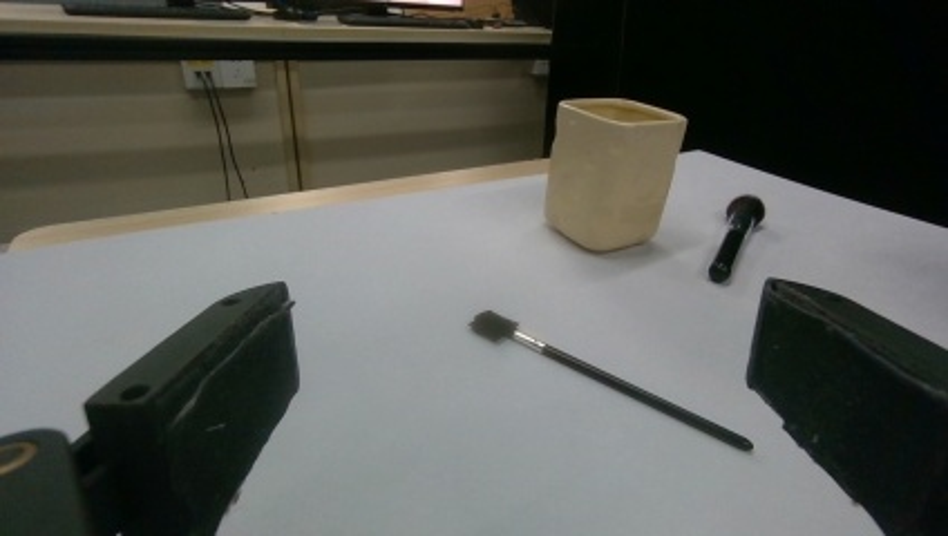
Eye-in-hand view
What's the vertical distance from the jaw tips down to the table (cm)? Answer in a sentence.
To bring its tips level with the table, the hand must descend 12.2 cm.
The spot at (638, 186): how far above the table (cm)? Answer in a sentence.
Relative to the table, the height of the spot at (638, 186) is 5.9 cm.
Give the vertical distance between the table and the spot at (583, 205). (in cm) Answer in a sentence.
Measured up from the table, the spot at (583, 205) is at 4.0 cm.
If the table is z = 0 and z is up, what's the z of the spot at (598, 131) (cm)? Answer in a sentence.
The spot at (598, 131) is 9.9 cm above the table.
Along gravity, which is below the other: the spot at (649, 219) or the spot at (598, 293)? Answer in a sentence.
Of the spot at (649, 219) and the spot at (598, 293), the spot at (598, 293) is lower.
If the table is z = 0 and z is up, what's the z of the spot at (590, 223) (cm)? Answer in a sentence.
Measured up from the table, the spot at (590, 223) is at 2.7 cm.
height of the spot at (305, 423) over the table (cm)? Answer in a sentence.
Measured up from the table, the spot at (305, 423) is at 0.0 cm.
